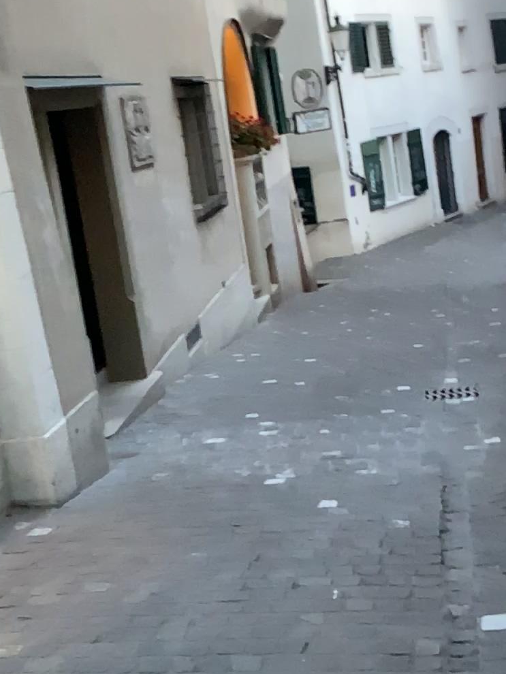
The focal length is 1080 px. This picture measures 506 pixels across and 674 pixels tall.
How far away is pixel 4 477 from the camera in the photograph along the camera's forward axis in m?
5.13

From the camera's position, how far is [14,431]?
511 cm

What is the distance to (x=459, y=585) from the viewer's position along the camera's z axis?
11.8 feet

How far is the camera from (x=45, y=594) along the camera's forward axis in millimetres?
3905

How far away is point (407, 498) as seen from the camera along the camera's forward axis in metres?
4.61

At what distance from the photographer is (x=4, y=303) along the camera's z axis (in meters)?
5.05

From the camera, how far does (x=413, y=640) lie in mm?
3230

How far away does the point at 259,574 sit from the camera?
3909 millimetres
